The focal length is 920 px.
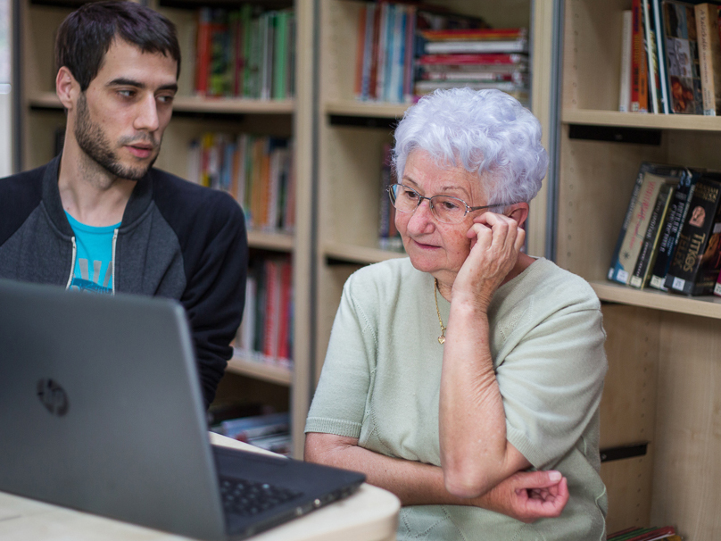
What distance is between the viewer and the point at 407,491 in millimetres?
1369

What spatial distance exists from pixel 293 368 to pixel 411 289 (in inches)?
50.4

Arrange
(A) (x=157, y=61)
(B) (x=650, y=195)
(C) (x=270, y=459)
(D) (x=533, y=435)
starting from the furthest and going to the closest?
(B) (x=650, y=195)
(A) (x=157, y=61)
(D) (x=533, y=435)
(C) (x=270, y=459)

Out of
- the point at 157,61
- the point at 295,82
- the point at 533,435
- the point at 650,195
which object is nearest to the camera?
the point at 533,435

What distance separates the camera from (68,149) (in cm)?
177

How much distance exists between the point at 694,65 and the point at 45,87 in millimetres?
2580

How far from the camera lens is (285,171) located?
2.89 m

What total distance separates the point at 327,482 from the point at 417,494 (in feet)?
1.31

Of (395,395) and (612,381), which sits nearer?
(395,395)

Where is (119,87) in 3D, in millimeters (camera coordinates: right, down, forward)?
(-454, -345, 1723)

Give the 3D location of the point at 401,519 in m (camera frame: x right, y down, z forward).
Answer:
(0.06, 0.38, 1.43)

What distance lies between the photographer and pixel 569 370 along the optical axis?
1.35 meters

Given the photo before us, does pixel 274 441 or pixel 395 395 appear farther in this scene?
pixel 274 441

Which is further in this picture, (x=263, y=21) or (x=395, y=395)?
(x=263, y=21)

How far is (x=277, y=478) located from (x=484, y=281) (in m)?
0.51

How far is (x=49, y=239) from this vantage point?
1.70 m

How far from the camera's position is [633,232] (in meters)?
2.06

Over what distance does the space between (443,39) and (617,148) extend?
0.59 m

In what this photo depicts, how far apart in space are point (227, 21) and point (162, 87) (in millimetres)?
1394

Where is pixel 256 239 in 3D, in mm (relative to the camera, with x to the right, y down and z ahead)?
(-319, -94, 2820)

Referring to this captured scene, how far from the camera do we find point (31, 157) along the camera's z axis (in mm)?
3568

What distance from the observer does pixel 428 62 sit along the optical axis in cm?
246

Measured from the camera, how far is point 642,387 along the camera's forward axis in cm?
223
